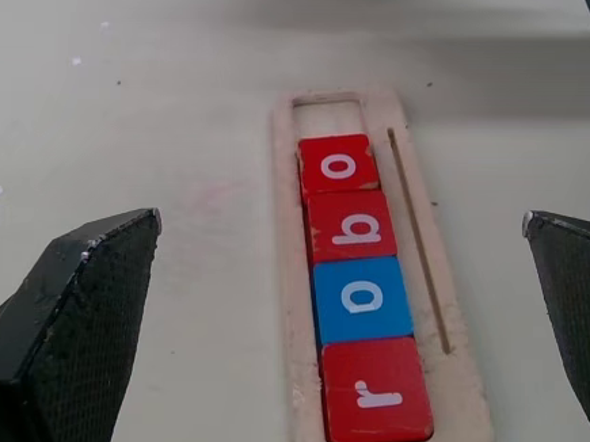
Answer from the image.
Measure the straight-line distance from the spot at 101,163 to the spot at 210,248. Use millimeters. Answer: 65 mm
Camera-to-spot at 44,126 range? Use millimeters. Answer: 233 mm
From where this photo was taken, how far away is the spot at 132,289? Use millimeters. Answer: 88 mm
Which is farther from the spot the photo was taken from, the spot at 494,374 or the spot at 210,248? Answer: The spot at 210,248
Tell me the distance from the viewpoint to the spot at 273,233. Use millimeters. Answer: 200 mm
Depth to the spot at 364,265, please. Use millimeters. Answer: 185 mm
